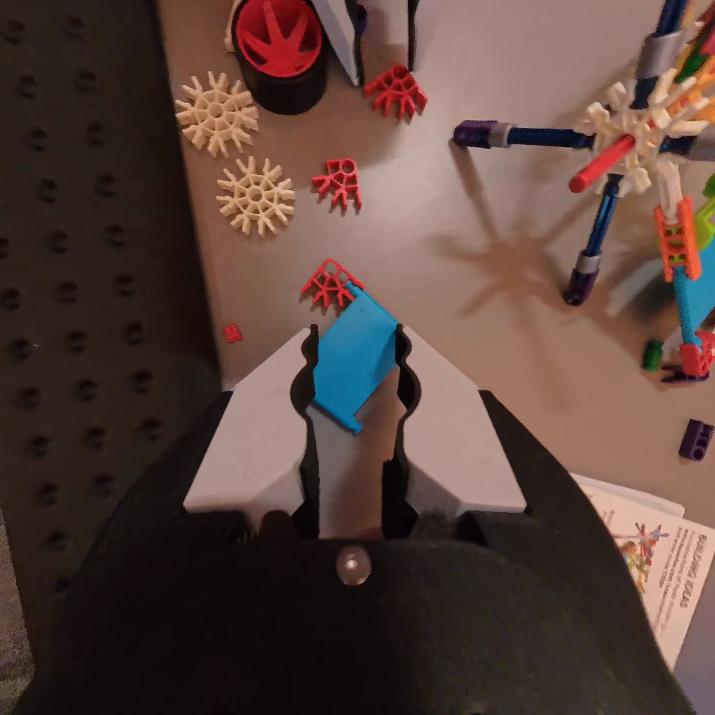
Comparing how far the red connector at (330,286) and the colourful rod model at (638,135) are from the camera, the farther is the red connector.
Looking through the camera, the blue flat panel at (354,359) is about 15.3 centimetres away.
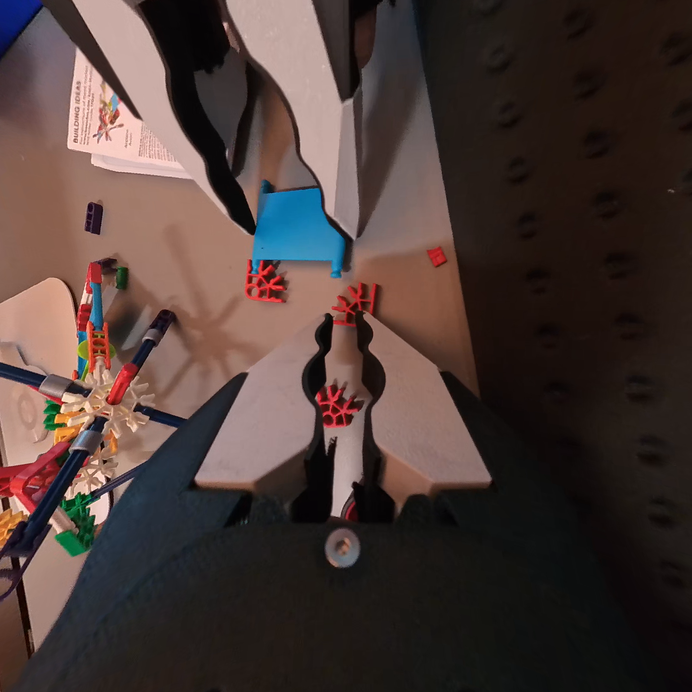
Comparing how far point (613,55) and the blue panel at (296,232) are from the camera, the farther is the blue panel at (296,232).
Looking through the camera, point (280,212) is about 16.4 centimetres away.
